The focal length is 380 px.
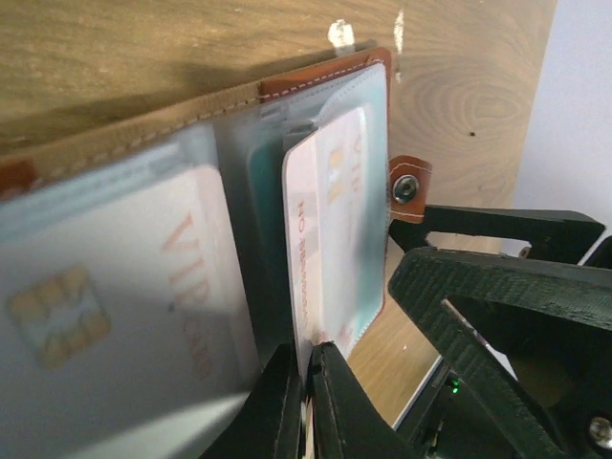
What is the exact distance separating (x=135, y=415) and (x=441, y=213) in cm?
12.4

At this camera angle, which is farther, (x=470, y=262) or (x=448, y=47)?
(x=448, y=47)

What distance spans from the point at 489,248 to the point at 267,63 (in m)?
0.329

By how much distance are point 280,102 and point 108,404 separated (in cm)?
6.7

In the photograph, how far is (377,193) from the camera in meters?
0.121

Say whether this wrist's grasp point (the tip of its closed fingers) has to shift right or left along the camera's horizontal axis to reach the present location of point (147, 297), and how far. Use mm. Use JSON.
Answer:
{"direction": "left", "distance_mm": 27}

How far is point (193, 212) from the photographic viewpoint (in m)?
0.067

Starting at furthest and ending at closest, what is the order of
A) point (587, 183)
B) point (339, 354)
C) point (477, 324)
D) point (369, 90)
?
1. point (587, 183)
2. point (477, 324)
3. point (369, 90)
4. point (339, 354)

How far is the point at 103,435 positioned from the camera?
6.2 cm

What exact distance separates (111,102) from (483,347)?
107 millimetres

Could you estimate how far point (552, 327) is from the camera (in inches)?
5.86

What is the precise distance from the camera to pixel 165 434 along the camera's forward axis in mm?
73

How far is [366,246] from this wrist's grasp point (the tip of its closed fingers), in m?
0.043

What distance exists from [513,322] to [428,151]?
0.274 feet

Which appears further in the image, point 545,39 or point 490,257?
point 545,39

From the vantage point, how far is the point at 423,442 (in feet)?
0.914

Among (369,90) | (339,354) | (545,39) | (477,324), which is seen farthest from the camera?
(545,39)

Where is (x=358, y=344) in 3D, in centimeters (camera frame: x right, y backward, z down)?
(2.3, -16.0, 4.7)

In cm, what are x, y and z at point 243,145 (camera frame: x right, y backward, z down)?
(-1.2, -7.6, -1.8)

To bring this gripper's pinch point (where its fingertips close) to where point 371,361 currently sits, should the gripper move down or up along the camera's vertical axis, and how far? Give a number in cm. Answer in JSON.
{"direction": "down", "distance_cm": 2.7}

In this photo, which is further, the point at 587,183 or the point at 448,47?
the point at 587,183

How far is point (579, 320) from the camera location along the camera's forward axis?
8.9 centimetres

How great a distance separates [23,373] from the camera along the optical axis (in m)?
0.050

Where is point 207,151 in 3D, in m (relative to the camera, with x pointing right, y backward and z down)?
(-0.018, -0.069, -0.015)

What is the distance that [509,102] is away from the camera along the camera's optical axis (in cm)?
30.5

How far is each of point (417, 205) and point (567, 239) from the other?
0.217 feet

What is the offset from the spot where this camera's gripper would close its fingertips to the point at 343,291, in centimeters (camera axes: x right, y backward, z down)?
(1.1, -1.5, -1.7)
